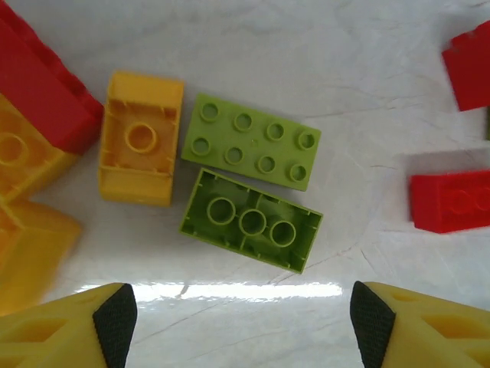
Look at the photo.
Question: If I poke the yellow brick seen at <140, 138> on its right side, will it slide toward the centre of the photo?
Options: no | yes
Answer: no

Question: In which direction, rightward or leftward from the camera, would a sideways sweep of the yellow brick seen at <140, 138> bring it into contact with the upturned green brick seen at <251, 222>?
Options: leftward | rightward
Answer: rightward

